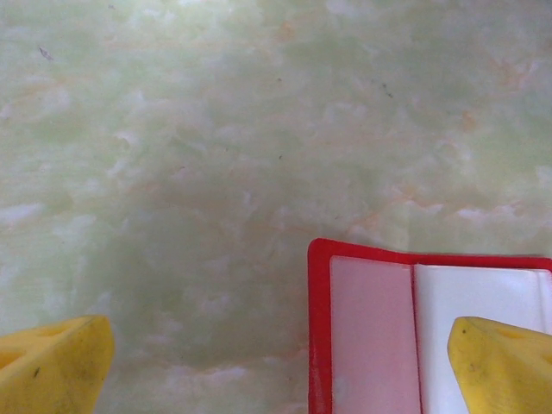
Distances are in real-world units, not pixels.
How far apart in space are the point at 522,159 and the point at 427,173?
0.211 ft

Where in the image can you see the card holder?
(371,336)

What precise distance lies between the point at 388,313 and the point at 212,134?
0.412 feet

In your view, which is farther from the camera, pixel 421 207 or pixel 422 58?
pixel 422 58

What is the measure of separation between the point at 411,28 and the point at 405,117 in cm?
6.6

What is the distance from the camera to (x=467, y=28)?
0.222 m

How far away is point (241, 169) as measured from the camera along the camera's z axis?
17.7 cm

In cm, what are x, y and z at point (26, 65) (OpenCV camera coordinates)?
(-13.1, -7.4, 17.6)

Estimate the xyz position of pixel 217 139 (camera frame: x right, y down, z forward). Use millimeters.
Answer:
(-31, -36, 179)

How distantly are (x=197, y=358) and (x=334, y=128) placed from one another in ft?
0.450

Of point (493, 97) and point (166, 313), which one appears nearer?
point (166, 313)

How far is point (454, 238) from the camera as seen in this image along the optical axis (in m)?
0.183

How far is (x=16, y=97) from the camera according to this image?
171mm

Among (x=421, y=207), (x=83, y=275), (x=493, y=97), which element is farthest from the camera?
(x=493, y=97)

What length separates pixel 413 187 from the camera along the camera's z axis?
0.615 feet

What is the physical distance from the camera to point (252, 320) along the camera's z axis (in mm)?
159

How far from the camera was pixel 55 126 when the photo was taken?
0.170 meters

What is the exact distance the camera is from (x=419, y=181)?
0.620 feet
